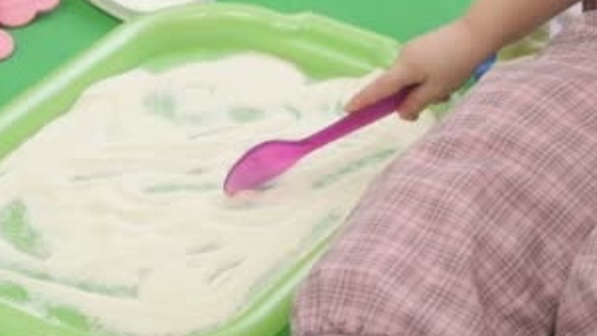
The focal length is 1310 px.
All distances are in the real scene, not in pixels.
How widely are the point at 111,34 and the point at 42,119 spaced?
0.36 feet

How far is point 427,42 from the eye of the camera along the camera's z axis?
880mm

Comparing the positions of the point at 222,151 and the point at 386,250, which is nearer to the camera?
the point at 386,250

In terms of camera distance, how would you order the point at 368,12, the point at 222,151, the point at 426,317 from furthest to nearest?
the point at 368,12
the point at 222,151
the point at 426,317

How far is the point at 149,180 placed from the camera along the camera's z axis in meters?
0.94

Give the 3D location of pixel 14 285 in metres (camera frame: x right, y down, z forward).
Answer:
(-0.18, 0.08, 0.87)

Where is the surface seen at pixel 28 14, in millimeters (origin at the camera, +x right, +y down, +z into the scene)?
(-234, -133, 1147)

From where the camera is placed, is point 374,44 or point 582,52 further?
point 374,44

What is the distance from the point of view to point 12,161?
0.96 metres

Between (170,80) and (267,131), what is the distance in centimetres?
10

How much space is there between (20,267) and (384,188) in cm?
28

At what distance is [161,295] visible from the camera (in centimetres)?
85

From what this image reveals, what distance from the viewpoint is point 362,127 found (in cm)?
95

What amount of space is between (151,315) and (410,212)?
213 mm

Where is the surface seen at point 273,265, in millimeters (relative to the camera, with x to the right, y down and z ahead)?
(-16, 64, 870)

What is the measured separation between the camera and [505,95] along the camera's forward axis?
0.78 meters

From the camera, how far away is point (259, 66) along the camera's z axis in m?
1.07

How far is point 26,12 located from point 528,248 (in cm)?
59

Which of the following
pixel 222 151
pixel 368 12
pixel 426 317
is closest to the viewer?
pixel 426 317

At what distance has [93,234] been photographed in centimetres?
90

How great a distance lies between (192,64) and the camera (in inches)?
42.2

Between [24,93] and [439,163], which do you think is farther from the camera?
[24,93]

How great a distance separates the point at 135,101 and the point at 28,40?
165 millimetres
